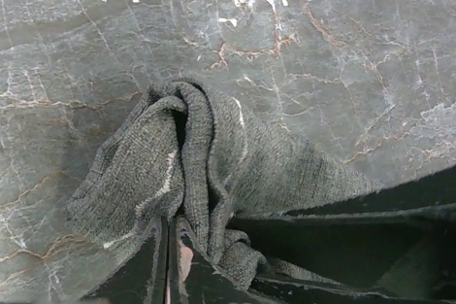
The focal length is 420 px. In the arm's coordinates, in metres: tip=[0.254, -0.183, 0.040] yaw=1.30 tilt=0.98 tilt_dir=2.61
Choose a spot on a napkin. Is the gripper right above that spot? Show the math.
Napkin: at (193, 164)
Where the gripper would land: (143, 222)
Offset right in the picture ≈ 0.007 m
Offset up in the picture ≈ 0.022 m
Picture right, in the arm's axes = (cos(yaw), sin(yaw)) = (cos(1.30), sin(1.30)) = (0.267, 0.964)
Picture up, in the arm's axes = (-sin(yaw), cos(yaw)) = (-0.964, 0.267)
Move = offset right × picture right + offset up × picture up = 0.007 × (0.267, 0.964) + 0.022 × (-0.964, 0.267) = (-0.019, 0.013) m
Goal = tip + move = (0.254, -0.183) + (-0.019, 0.013) = (0.235, -0.170) m
Distance to move = √((-0.019)² + 0.013²) = 0.023 m
Lined up (within 0.02 m)? 0.023 ≥ 0.02, so no
